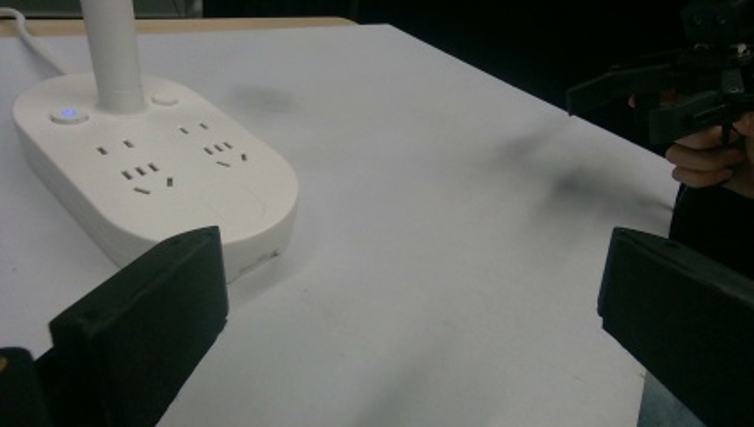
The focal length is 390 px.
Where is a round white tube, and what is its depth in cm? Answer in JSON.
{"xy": [121, 88], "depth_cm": 21.1}
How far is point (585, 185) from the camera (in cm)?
38.6
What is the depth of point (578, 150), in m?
0.453
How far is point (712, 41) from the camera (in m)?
0.291
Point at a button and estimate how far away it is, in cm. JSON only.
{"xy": [66, 116], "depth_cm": 20.3}
